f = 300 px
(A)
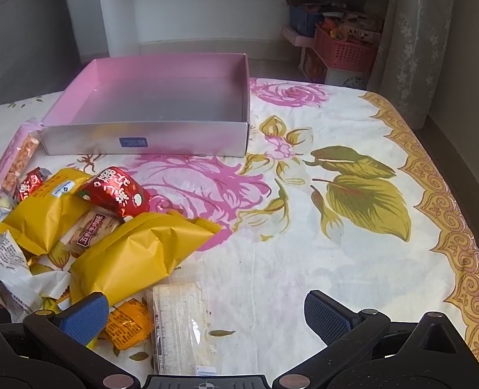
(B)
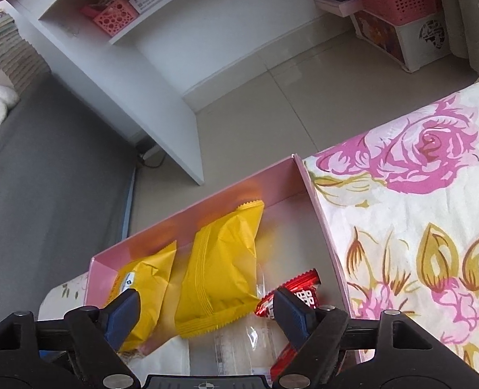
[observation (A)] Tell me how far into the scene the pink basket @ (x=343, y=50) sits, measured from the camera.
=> 34.4 in
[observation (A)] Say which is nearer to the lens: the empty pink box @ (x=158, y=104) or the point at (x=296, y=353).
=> the point at (x=296, y=353)
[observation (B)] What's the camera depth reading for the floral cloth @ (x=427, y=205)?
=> 8.1 in
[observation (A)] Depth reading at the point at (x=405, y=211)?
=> 12.2 in
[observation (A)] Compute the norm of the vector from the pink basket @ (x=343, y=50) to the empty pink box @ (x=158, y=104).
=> 29.3 in
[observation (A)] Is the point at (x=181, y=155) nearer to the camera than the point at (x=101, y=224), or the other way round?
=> the point at (x=101, y=224)
